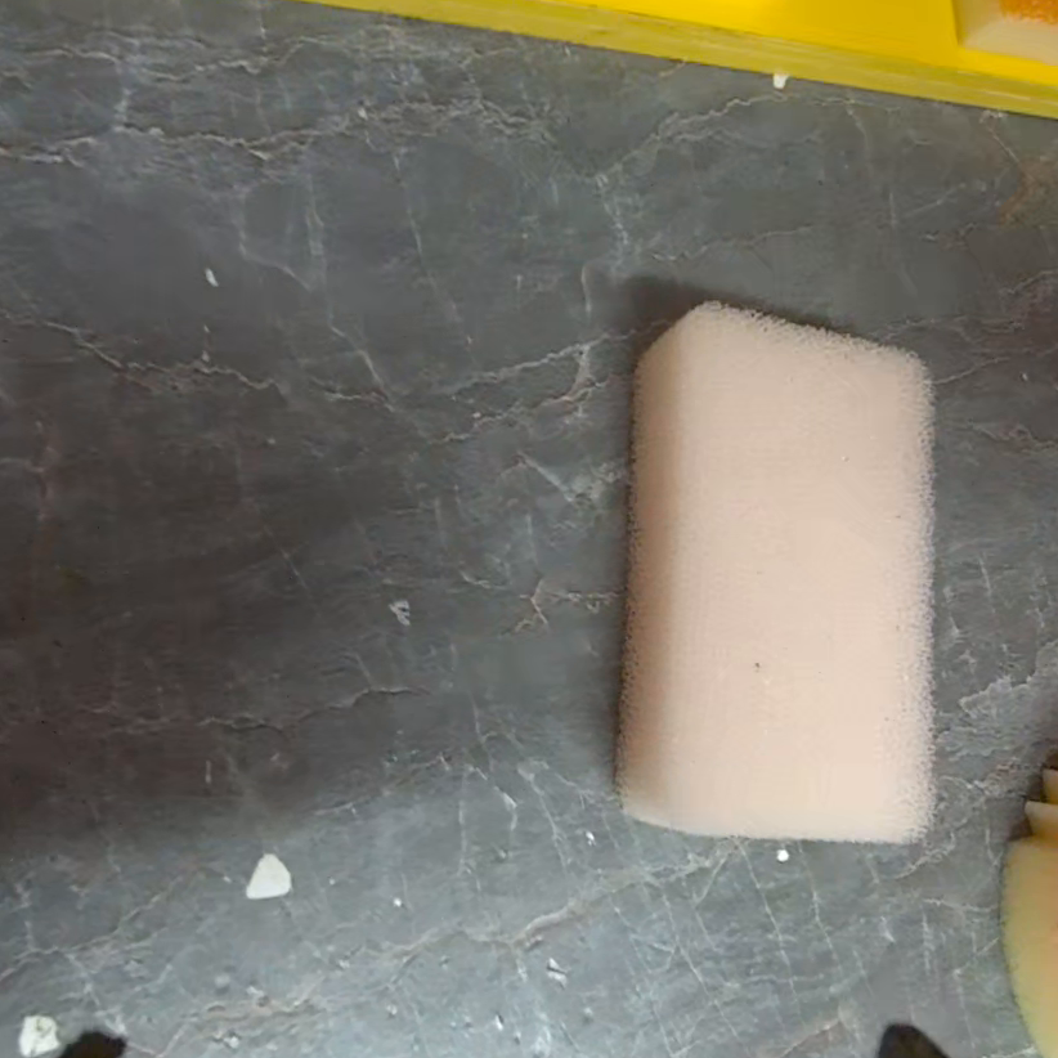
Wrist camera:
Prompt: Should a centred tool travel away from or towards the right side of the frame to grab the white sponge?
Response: towards

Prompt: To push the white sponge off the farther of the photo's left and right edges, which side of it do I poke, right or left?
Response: right

